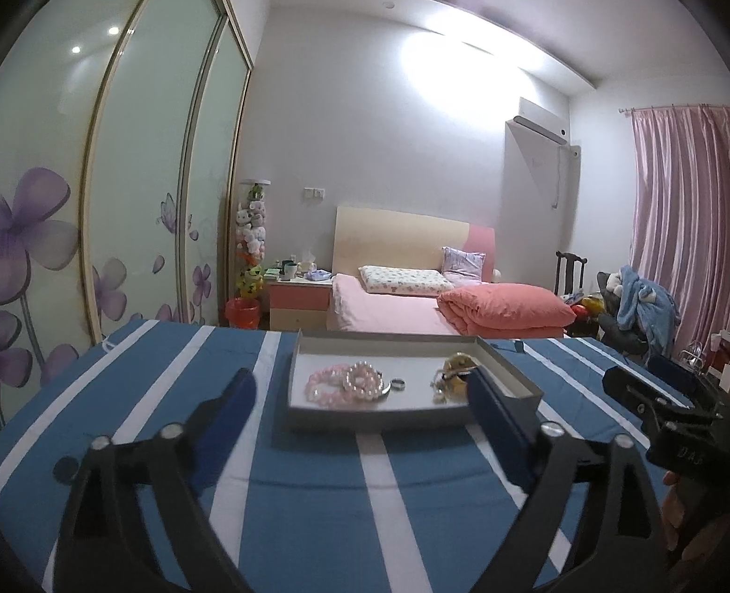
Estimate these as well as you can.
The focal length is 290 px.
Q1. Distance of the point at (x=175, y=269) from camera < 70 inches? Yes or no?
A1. Yes

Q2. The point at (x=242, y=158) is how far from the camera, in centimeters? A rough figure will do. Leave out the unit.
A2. 202

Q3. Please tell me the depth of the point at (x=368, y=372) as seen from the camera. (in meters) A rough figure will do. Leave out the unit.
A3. 0.38

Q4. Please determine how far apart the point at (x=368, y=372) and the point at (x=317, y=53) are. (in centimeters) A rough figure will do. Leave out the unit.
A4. 272

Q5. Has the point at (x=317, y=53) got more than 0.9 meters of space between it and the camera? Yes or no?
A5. Yes

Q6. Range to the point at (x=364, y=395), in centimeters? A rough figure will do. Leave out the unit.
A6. 33

